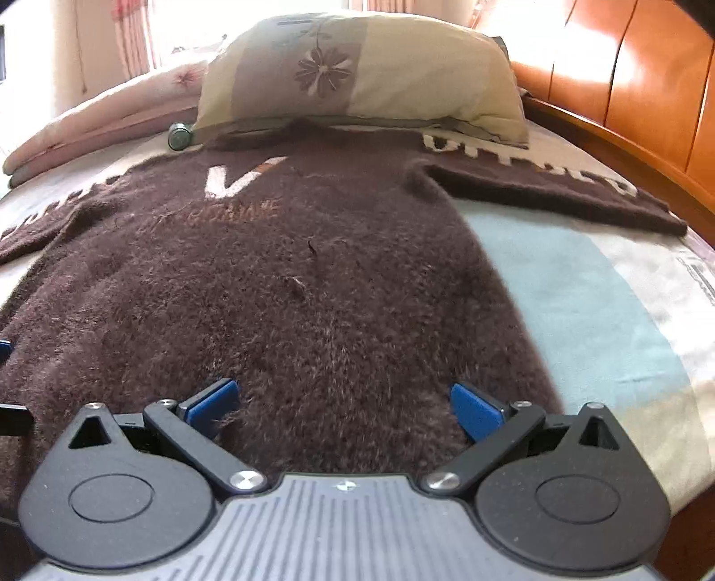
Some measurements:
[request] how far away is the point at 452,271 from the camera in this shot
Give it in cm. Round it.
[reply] 20 centimeters
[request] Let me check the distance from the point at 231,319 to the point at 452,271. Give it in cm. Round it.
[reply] 14 centimeters
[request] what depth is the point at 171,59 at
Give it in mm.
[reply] 1842 millimeters
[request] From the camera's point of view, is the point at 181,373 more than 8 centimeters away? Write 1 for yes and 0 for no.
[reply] 1
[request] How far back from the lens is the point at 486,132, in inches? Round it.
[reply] 21 inches
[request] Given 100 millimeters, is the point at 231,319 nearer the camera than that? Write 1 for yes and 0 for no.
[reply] 0
